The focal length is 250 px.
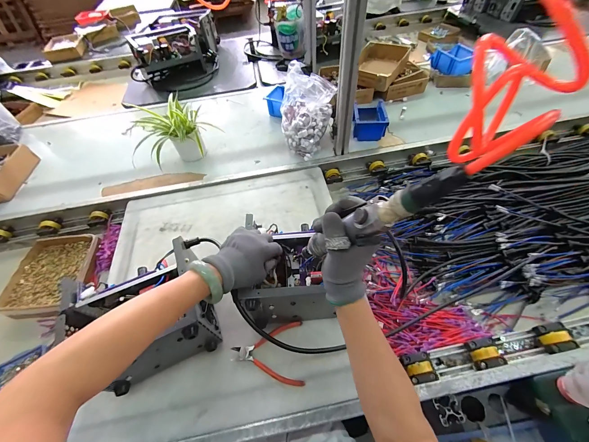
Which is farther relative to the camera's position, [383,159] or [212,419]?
[383,159]

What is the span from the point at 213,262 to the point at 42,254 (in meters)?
0.712

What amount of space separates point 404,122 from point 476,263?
1.726ft

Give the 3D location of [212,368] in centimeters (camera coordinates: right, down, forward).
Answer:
(-16.1, 28.9, 49.7)

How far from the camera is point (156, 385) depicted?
0.493m

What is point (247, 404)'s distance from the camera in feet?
1.523

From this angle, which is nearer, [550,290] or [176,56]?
[550,290]

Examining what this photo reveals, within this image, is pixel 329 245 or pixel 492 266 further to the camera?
pixel 492 266

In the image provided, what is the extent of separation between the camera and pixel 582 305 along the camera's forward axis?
566mm

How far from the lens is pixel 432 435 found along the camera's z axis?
1.009 ft

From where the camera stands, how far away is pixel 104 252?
743mm

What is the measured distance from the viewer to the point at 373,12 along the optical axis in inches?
59.33

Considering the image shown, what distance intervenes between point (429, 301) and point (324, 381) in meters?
0.315

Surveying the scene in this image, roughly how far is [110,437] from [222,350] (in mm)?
228

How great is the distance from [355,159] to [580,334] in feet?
2.216

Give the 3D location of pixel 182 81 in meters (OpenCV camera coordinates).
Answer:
(-0.520, -0.646, 1.176)

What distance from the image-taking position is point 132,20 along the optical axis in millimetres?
1691

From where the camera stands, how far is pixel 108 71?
144.3cm

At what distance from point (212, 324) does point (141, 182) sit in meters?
0.552

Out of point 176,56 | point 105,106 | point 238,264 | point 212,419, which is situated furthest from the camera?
point 105,106

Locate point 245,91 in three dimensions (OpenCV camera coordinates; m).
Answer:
(-0.219, -0.584, 1.144)

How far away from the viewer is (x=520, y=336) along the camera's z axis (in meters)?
0.527

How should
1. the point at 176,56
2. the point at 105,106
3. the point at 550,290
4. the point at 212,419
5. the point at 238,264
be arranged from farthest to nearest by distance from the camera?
the point at 105,106
the point at 176,56
the point at 550,290
the point at 212,419
the point at 238,264
